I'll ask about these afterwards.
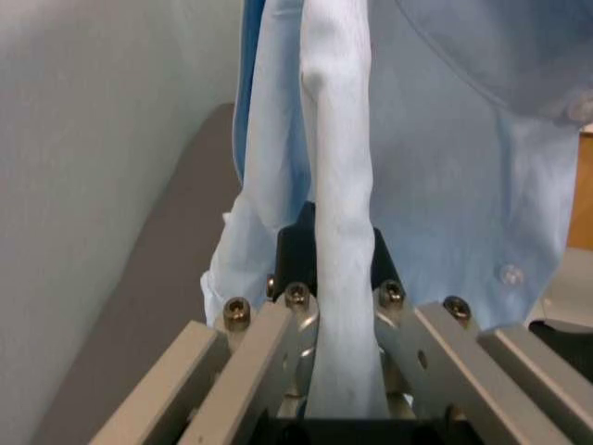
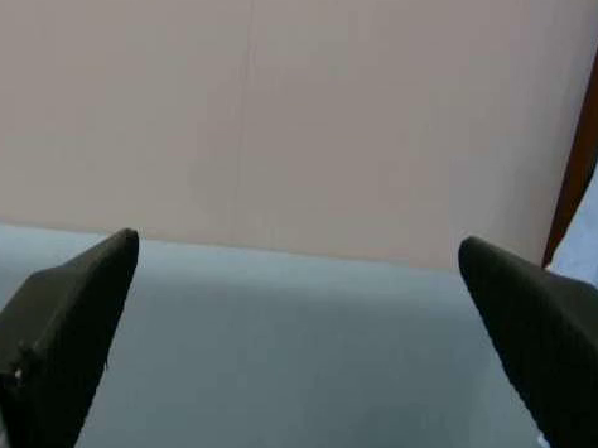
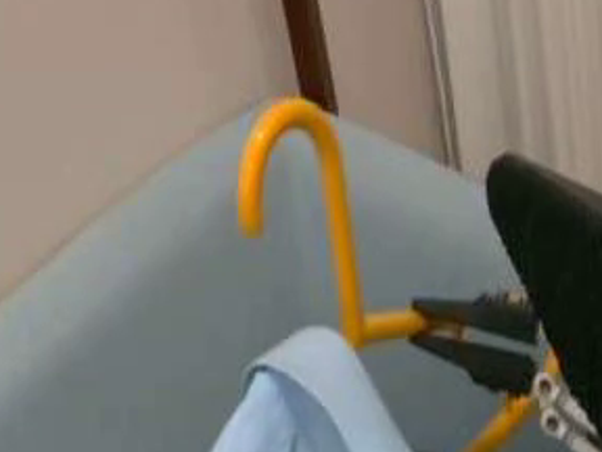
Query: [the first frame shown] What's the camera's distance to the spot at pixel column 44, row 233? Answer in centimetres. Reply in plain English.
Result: 49.9cm from the camera.
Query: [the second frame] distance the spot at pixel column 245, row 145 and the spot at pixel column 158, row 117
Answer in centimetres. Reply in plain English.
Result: It comes to 16.8cm.
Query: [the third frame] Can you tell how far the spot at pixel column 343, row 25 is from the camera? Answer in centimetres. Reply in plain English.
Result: Looks like 107.1cm.
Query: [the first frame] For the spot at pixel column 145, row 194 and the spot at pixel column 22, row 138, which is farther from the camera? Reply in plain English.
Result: It's the spot at pixel column 145, row 194.
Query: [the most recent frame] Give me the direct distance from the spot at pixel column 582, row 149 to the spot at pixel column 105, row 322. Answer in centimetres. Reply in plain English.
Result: It's about 88.8cm.
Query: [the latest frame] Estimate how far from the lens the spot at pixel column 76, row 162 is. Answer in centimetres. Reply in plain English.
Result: Maybe 71.7cm.
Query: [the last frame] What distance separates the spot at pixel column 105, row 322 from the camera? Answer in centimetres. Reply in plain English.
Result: Depth: 66.9cm.
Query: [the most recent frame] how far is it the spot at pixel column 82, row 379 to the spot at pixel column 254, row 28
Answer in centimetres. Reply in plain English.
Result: I'd say 45.5cm.
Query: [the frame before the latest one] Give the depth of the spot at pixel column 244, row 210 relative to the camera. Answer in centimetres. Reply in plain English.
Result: Roughly 81.0cm.
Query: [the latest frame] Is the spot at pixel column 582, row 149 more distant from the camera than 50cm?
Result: Yes.
